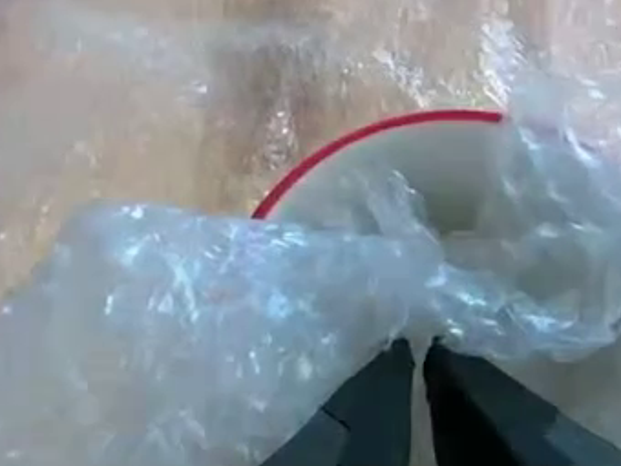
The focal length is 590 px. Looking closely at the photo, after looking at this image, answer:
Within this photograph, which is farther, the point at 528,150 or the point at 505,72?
the point at 505,72

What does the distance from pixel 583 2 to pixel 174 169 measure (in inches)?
5.84

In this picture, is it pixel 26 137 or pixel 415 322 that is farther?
pixel 26 137

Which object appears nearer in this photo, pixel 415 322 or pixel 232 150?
pixel 415 322

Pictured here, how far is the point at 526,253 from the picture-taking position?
0.122 metres

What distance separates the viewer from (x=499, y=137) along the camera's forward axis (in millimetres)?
127

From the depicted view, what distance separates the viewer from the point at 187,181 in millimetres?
189

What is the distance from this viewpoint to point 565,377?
11.2cm

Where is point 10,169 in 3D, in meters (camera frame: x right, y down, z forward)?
(-0.091, -0.019, 0.194)

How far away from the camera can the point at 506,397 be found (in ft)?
0.249

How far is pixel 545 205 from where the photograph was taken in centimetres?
12.5

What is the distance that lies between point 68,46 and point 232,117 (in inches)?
2.48

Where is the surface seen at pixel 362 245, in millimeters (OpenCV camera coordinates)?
(11, 3, 124)

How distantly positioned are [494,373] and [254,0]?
0.171 m

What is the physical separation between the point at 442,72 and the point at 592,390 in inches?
4.63

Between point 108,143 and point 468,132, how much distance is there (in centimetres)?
11.8

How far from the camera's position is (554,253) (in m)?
0.120

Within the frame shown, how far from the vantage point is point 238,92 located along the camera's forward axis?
0.653 feet

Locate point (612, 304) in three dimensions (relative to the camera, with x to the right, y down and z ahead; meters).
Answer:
(0.061, 0.014, 0.113)

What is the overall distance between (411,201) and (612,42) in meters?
0.114

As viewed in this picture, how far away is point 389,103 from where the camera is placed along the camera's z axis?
0.627 ft
